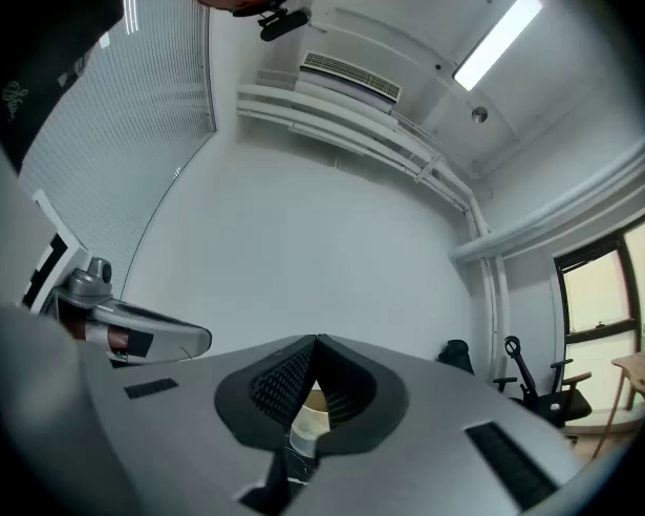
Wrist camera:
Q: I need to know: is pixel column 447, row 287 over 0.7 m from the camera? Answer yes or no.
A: yes
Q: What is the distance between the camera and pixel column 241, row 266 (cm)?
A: The z-distance from the camera to pixel column 241, row 266 is 95.8 cm.
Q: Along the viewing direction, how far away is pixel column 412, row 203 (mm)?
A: Pixel column 412, row 203 is at a depth of 1788 mm.
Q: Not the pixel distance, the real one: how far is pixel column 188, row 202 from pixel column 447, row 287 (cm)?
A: Taking depth into account, pixel column 188, row 202 and pixel column 447, row 287 are 253.9 cm apart.
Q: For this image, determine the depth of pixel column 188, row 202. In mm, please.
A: Pixel column 188, row 202 sits 851 mm from the camera.
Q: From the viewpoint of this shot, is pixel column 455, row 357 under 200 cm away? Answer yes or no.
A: yes
